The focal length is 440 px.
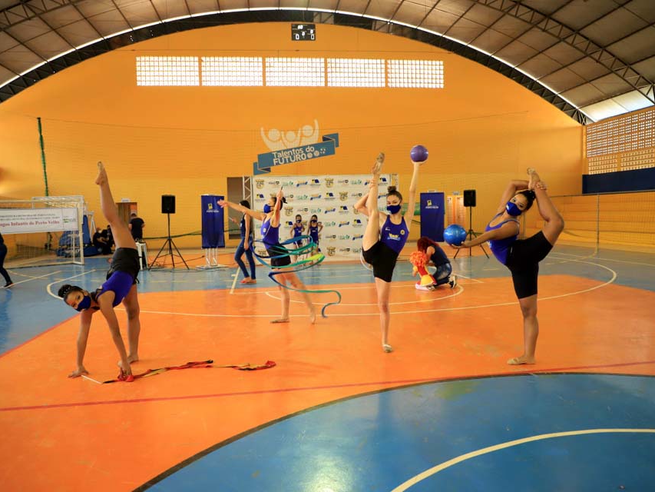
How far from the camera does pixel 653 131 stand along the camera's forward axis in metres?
22.8

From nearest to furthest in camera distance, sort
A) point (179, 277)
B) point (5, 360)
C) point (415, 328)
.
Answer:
point (5, 360) → point (415, 328) → point (179, 277)

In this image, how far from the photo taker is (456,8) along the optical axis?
2182 cm

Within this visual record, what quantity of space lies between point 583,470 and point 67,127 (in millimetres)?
25702

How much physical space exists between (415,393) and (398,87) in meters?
22.8

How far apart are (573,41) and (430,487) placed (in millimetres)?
25047

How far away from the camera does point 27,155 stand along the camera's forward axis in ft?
73.2

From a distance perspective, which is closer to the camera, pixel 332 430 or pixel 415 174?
pixel 332 430

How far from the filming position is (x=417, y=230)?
77.7 feet

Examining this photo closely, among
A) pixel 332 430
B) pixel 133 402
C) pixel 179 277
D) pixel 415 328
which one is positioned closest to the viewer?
pixel 332 430

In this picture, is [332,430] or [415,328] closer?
[332,430]

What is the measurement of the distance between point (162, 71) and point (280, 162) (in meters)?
9.92

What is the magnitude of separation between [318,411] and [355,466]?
3.03ft

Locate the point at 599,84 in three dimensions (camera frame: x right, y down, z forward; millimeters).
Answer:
(14775, -8785, 23752)

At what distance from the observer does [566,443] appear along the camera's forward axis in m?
3.31

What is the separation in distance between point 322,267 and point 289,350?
9.49 m

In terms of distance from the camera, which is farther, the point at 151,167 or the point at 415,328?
the point at 151,167

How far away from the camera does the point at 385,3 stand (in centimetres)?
2306

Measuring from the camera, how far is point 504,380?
4.63 metres

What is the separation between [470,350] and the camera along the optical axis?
5637mm

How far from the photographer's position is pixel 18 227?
1550cm

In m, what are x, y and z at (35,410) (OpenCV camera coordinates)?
(-2.69, 1.52, 4.06)

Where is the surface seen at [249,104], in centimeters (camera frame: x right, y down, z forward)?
(-415, -755, 2353)
